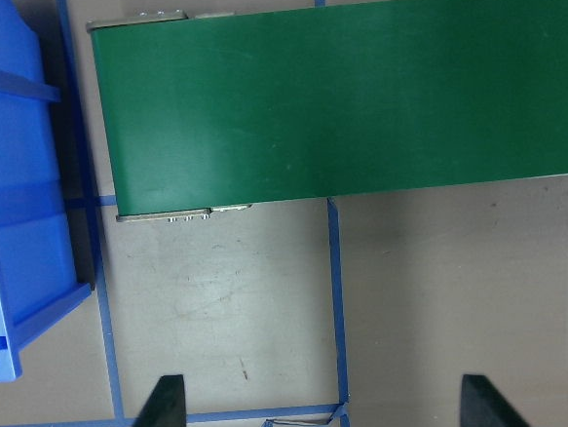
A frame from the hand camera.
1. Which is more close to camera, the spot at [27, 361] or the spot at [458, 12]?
The spot at [458, 12].
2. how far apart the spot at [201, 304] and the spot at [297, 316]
3.9 inches.
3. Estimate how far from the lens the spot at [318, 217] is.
17.7 inches.
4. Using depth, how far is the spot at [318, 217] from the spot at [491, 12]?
9.0 inches.
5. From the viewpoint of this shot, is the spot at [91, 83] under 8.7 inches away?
Nope.
